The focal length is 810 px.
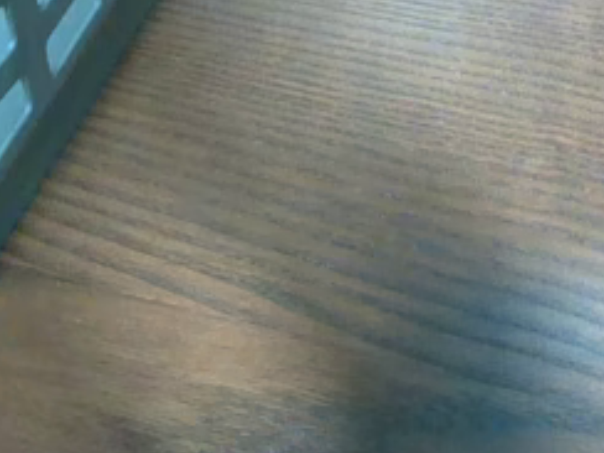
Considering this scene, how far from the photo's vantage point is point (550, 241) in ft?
0.734

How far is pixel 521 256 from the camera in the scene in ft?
0.725

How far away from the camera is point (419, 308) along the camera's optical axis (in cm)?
21.2

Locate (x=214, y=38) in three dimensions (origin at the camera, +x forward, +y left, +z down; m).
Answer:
(0.256, 0.029, -0.058)

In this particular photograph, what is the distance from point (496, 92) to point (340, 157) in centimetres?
5.1

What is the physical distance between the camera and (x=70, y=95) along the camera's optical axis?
229 mm

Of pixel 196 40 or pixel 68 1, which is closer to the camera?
pixel 68 1

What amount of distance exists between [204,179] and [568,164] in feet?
0.328

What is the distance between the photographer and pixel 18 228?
0.713 feet

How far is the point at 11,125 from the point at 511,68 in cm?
14.5

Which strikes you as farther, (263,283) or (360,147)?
(360,147)

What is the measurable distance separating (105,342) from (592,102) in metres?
0.154

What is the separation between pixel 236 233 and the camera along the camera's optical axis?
22.0cm

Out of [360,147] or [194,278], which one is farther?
[360,147]

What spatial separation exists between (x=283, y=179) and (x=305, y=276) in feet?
0.102

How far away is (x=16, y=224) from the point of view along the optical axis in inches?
8.57

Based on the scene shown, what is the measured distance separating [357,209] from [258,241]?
2.9 centimetres

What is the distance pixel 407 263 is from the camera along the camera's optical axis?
0.716 ft

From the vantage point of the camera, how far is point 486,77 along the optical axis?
25.1cm

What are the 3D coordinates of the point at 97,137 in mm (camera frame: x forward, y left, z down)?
(235, 61, -26)

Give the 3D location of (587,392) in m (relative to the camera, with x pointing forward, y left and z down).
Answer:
(0.203, -0.068, 0.040)
